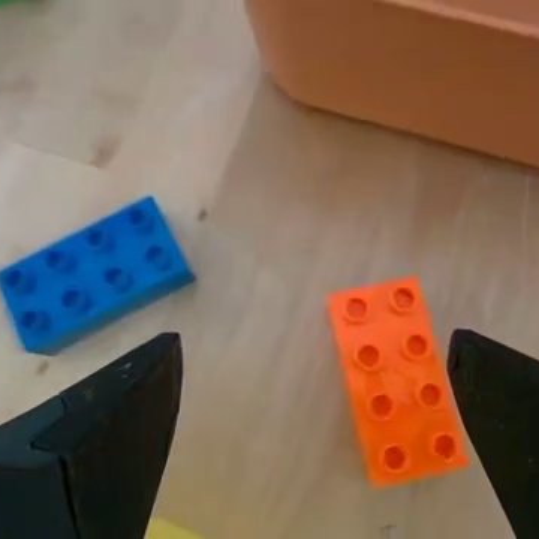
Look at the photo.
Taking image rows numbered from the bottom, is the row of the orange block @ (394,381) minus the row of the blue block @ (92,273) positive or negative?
negative
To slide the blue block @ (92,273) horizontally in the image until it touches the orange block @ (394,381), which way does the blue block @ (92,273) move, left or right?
right
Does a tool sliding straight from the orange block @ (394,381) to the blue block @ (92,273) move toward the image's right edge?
no
